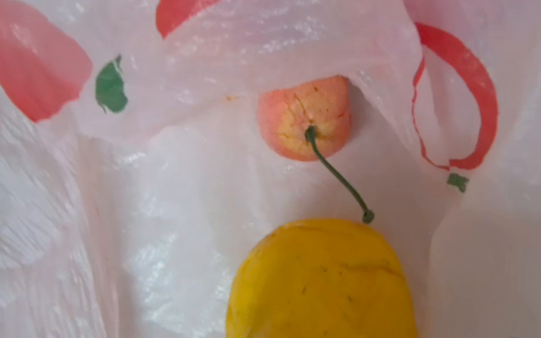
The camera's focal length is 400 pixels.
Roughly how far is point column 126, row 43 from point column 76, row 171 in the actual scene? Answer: It comes to 0.085m.
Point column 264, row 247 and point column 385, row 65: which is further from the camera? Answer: I think point column 264, row 247.
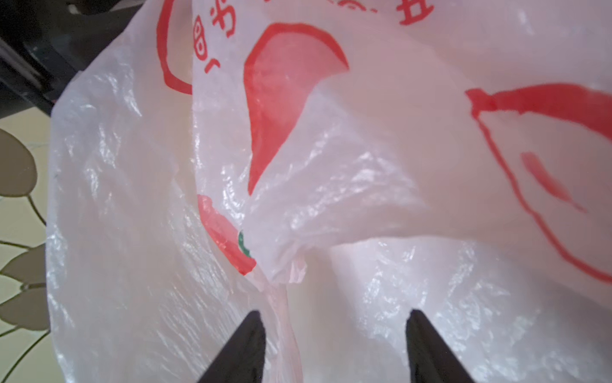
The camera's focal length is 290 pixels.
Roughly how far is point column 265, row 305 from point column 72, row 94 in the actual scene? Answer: It comes to 0.154m.
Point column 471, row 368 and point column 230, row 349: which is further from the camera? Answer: I think point column 471, row 368.
